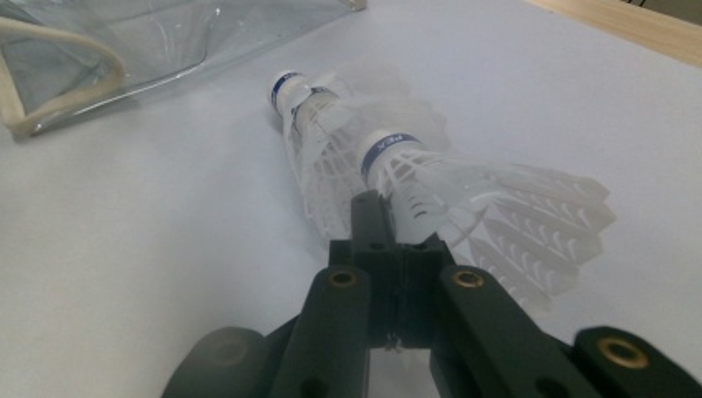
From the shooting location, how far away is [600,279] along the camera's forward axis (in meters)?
0.136

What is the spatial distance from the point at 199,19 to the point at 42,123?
5.39 inches

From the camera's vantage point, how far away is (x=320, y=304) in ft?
0.206

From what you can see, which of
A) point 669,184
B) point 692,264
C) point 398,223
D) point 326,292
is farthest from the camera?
point 669,184

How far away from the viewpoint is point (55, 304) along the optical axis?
143 millimetres

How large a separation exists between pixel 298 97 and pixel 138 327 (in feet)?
0.384

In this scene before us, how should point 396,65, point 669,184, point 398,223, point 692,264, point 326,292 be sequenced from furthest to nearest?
point 396,65 > point 669,184 > point 692,264 > point 398,223 > point 326,292

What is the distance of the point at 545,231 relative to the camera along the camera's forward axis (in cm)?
12.2

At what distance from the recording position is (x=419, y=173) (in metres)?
0.105

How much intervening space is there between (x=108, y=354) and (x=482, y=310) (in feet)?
0.446

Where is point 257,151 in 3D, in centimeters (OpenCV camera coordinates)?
(-4.9, -2.5, 19.0)

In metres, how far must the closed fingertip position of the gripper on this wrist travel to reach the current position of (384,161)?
0.019

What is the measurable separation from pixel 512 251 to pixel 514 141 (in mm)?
89

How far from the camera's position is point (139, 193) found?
0.579 ft

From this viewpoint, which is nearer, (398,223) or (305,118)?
(398,223)

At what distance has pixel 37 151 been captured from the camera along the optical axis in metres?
0.197

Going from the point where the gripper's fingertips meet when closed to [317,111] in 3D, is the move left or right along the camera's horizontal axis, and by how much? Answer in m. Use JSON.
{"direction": "left", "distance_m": 0.023}

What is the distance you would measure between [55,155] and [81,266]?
3.23 inches

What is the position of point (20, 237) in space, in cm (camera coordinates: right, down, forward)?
(-15.1, 1.8, 16.3)

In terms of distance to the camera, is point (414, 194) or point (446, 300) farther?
point (414, 194)

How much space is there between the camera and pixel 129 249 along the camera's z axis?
15.6 centimetres

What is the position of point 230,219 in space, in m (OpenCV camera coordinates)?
(-0.055, 0.010, 0.165)

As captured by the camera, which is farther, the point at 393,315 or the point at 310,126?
the point at 310,126

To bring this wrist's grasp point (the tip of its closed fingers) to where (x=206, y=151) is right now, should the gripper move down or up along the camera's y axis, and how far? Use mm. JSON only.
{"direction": "up", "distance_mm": 32}

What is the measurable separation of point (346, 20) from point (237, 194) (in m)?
0.172

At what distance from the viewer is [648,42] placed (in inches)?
10.73

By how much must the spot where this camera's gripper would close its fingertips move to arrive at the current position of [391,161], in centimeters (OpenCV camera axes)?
(0.4, -1.8, 0.1)
